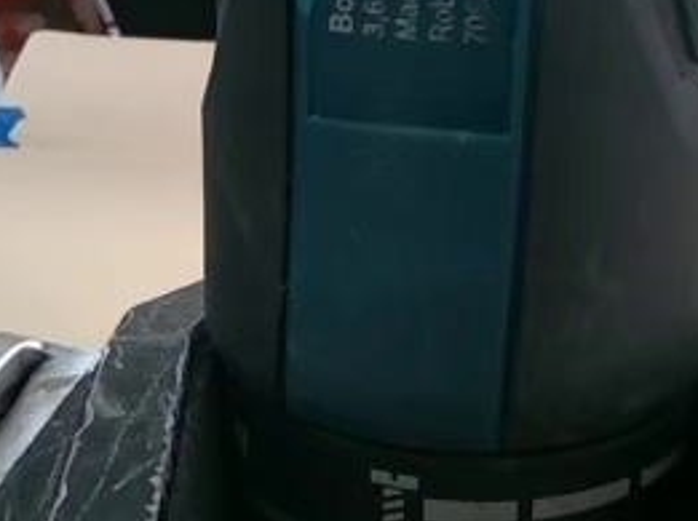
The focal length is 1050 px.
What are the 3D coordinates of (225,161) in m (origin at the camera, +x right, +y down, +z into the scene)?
(-0.008, -0.007, 0.071)

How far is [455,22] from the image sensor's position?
62 millimetres

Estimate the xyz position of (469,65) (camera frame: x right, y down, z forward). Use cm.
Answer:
(0.7, -1.2, 6.2)

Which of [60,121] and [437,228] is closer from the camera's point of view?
[437,228]

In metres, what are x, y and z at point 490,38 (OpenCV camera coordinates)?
(0.008, -0.013, 0.062)

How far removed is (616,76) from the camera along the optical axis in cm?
6.2

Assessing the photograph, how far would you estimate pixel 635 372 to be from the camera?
0.233 feet

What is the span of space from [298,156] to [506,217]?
0.54 inches

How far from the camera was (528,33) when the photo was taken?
61 mm

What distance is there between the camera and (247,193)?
0.071 m

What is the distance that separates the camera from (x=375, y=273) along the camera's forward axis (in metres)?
0.068

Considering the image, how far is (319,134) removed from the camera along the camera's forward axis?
0.218 ft

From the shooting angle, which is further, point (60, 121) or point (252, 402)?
point (60, 121)

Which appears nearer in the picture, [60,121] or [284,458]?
[284,458]

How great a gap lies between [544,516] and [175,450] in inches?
1.01

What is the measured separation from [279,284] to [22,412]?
19.6 cm

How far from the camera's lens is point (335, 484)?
0.245ft

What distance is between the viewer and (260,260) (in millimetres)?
72
